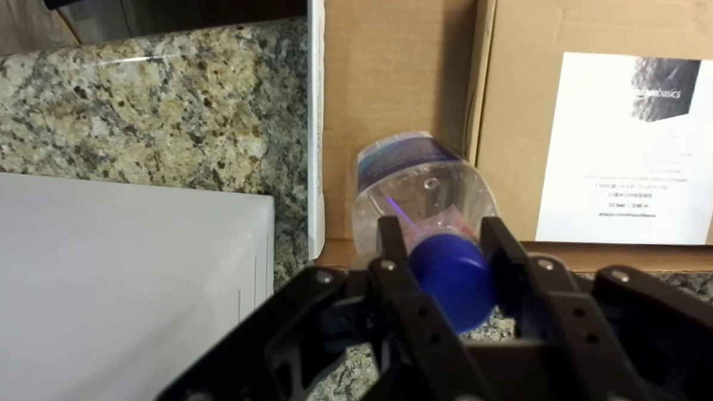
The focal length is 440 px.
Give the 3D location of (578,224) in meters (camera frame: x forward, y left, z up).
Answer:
(0.303, -0.156, -0.017)

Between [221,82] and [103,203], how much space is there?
10.6cm

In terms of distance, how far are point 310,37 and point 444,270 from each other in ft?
0.566

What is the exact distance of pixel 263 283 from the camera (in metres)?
0.286

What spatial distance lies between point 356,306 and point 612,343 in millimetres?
60

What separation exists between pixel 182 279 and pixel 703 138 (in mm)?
332

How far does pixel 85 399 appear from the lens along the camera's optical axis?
103 mm

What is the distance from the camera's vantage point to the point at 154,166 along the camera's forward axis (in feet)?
1.009

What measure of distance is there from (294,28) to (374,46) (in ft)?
0.178

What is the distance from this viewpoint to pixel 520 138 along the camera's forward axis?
285 mm

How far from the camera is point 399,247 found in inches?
5.58

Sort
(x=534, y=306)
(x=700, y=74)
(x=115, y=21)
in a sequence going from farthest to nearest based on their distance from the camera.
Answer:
(x=115, y=21)
(x=700, y=74)
(x=534, y=306)

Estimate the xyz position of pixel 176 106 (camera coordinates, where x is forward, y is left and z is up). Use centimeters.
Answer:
(29.8, 12.1, 6.3)

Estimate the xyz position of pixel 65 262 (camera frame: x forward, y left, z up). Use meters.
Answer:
(0.175, 0.115, -0.024)

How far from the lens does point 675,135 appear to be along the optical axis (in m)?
0.289

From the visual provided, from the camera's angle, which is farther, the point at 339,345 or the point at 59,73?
the point at 59,73

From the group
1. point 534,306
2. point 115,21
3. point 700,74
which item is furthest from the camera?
point 115,21

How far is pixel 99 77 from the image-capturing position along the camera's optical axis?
29.1 cm

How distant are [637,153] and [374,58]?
18.8 centimetres

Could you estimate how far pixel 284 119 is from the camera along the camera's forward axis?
303mm

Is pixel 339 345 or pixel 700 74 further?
pixel 700 74

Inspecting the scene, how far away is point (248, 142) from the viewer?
12.06 inches

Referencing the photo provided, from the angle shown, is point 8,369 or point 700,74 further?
point 700,74
